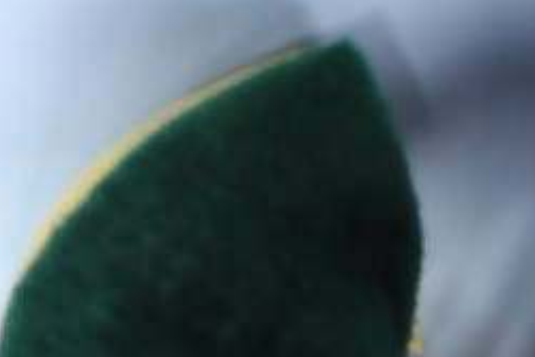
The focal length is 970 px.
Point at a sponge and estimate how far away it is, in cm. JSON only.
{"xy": [228, 265], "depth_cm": 12.9}
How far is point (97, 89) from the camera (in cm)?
19.6
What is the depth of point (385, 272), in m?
0.131
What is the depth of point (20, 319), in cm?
15.1
